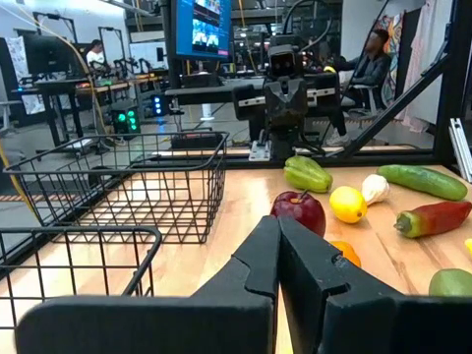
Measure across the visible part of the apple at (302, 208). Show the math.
Physical size: about 6.4 cm
Opposite edges: (276, 197), (325, 219)
Size in the image = sqrt((325 - 276)^2 + (219 - 197)^2) = 54 px
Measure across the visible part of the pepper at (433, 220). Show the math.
Physical size: about 4.0 cm
Opposite edges: (431, 205), (436, 233)
Size in the image = sqrt((436 - 431)^2 + (233 - 205)^2) = 28 px
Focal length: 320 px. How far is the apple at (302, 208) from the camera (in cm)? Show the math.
Depth = focal length * physical size / size in the image = 320 * 6.4 / 54 = 37.9 cm
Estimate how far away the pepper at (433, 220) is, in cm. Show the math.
Depth = focal length * physical size / size in the image = 320 * 4.0 / 28 = 45.7 cm
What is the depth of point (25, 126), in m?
5.004
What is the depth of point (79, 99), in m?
4.998
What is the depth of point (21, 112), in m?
4.889
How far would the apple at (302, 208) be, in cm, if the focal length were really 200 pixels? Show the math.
Depth = focal length * physical size / size in the image = 200 * 6.4 / 54 = 23.7 cm
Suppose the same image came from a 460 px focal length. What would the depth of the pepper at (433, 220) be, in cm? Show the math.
Depth = focal length * physical size / size in the image = 460 * 4.0 / 28 = 65.7 cm
